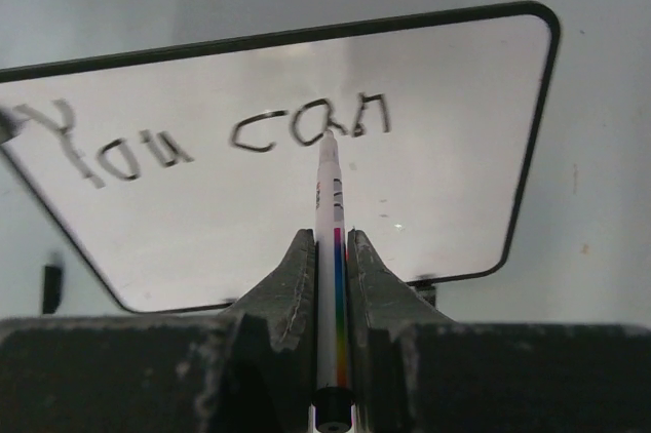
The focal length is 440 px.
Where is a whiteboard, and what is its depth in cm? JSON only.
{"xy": [161, 153], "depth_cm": 24.3}
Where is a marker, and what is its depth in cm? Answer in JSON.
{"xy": [334, 396], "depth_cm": 8.5}
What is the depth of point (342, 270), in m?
0.119
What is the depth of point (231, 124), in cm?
23.4
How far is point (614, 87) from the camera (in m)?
0.370
